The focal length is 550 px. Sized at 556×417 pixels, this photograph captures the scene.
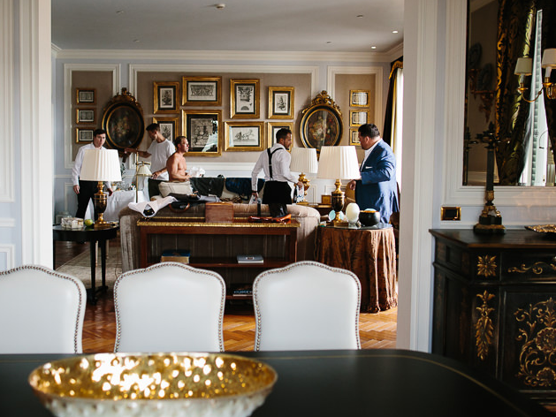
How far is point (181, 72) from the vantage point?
9.19 meters

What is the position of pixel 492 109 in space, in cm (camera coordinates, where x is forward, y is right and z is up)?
(332, 125, 58)

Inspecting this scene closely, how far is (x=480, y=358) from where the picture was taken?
9.24 ft

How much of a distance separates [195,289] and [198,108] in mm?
7619

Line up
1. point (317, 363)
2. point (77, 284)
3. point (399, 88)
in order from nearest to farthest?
point (317, 363) < point (77, 284) < point (399, 88)

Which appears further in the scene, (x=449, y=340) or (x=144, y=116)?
(x=144, y=116)

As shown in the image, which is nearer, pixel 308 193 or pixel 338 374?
pixel 338 374

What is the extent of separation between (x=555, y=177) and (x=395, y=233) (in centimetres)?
330

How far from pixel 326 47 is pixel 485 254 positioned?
6804 mm

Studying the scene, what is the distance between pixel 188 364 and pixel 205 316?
60 centimetres

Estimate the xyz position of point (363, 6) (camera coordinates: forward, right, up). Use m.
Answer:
(6.48, 0.99, 2.35)

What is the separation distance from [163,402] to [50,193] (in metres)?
2.50

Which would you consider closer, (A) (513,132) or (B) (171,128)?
(A) (513,132)

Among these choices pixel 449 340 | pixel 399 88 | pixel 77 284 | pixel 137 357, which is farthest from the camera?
pixel 399 88

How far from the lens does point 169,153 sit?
861 centimetres

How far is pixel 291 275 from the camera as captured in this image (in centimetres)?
203

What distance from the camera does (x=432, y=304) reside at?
3216 millimetres

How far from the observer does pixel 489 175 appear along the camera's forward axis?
10.3ft

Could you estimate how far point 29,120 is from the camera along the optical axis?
2.99 meters

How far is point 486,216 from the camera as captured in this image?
3.16m

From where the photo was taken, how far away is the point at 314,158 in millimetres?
6288

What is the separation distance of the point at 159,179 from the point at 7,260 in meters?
4.66

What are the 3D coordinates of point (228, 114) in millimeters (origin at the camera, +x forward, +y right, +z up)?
(9304, -842, 1595)
